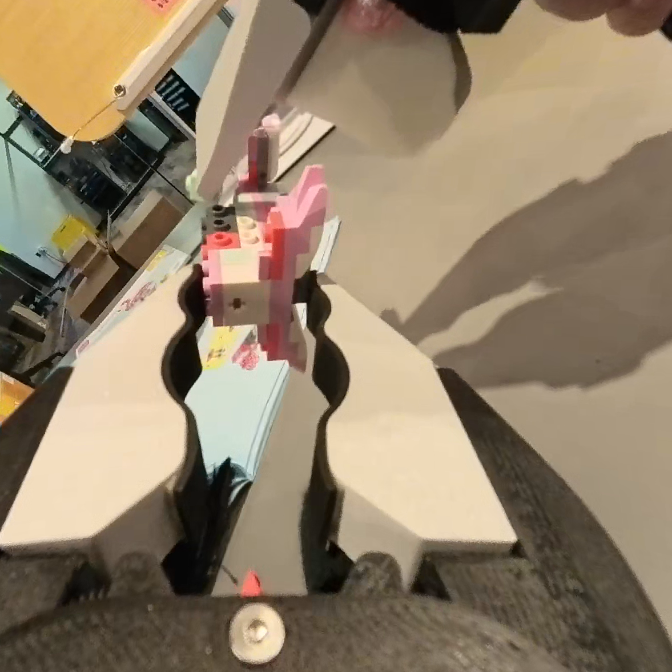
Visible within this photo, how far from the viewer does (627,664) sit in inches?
2.32

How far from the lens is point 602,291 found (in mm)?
186

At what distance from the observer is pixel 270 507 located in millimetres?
219

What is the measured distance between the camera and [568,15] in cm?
12.2

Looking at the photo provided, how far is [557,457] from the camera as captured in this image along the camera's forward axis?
0.161 meters

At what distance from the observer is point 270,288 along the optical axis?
121 millimetres

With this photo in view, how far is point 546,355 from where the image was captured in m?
0.184

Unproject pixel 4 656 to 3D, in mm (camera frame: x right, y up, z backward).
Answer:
(-35, -34, -44)

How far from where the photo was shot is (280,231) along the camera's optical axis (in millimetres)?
109

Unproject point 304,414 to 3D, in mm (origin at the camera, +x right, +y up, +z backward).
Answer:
(-20, -40, -242)

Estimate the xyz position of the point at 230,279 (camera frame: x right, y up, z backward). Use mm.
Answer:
(-29, 15, -118)

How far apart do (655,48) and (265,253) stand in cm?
24.2

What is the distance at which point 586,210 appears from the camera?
211mm
